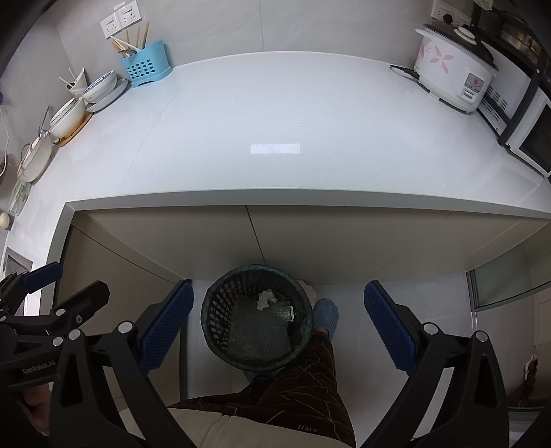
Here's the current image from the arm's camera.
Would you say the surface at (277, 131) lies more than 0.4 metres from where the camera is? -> no
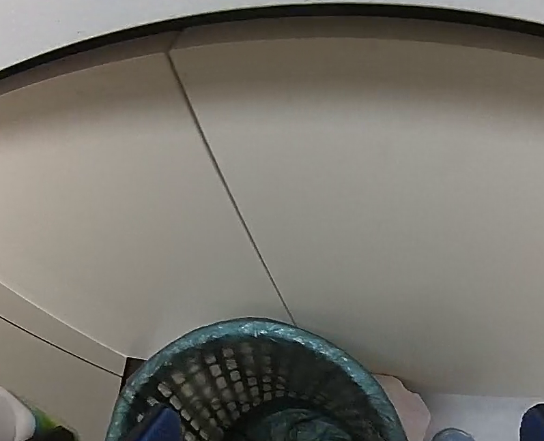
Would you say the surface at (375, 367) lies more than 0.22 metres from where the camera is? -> yes
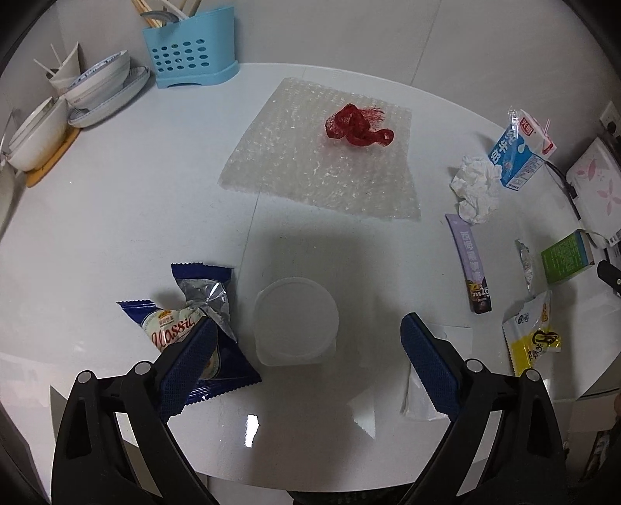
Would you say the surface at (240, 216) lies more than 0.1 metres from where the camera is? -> yes
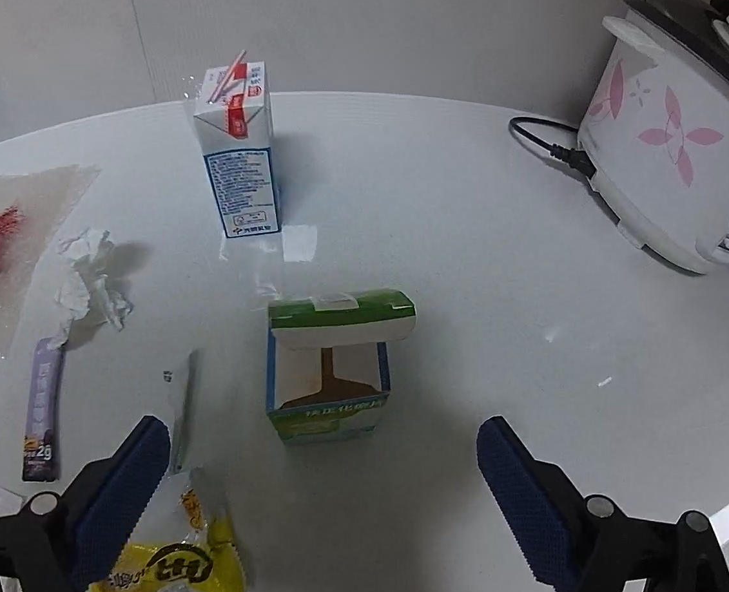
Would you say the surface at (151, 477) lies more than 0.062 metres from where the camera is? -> yes
